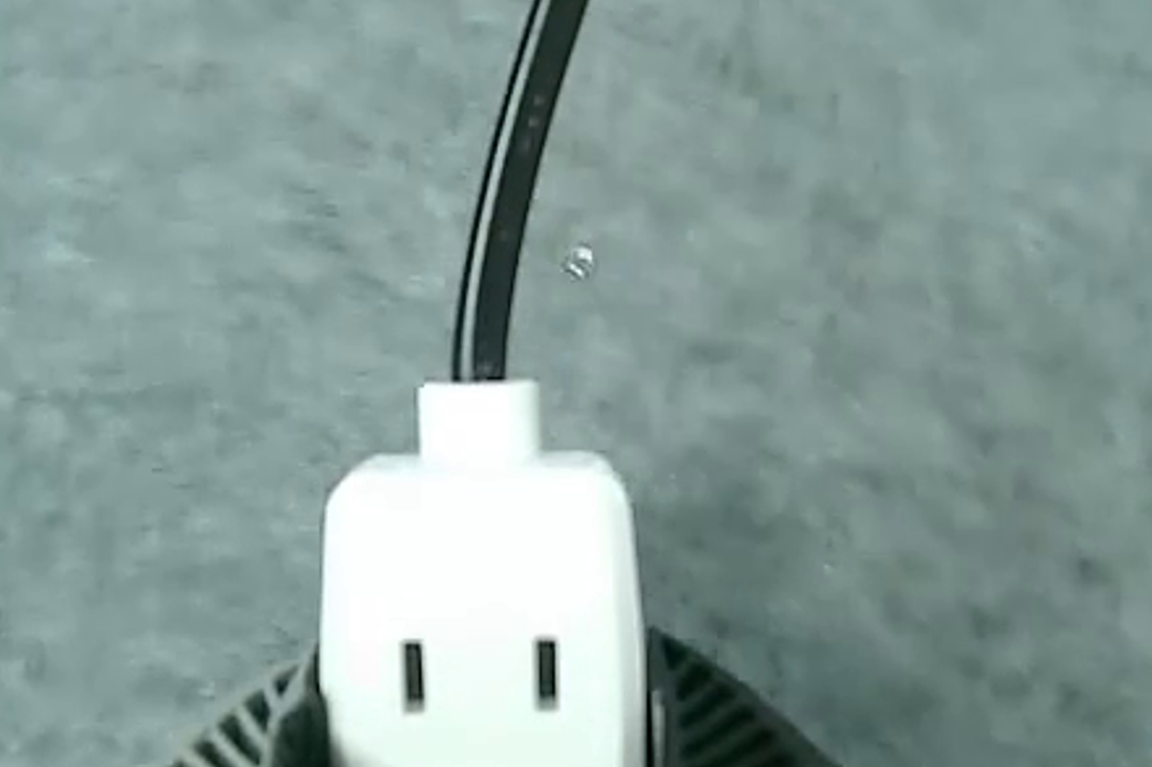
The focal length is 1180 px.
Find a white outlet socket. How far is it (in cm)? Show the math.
Location: (477, 535)
Edges: (320, 683), (642, 683)
Size in the image = 642 - 320 = 322 px
Real size: about 3.0 cm
Depth = focal length * real size / size in the image = 1180 * 3.0 / 322 = 11.0 cm
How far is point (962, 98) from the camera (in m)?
0.236
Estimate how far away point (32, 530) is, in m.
0.194
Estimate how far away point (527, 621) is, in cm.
10.8
